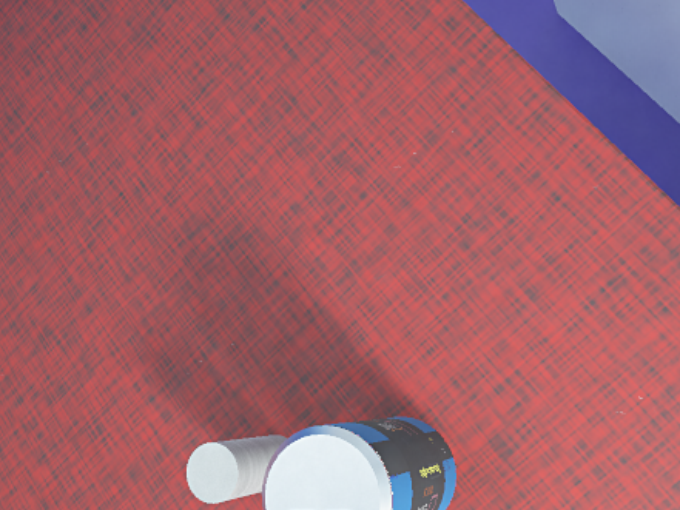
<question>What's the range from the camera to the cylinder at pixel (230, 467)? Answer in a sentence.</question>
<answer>In camera coordinates, the cylinder at pixel (230, 467) has a depth of 0.441 m.</answer>
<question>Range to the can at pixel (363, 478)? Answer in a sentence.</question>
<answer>The depth of the can at pixel (363, 478) is 0.363 m.</answer>
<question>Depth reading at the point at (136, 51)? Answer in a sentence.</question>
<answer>From the viewpoint of this photo, the point at (136, 51) is 0.607 m away.</answer>
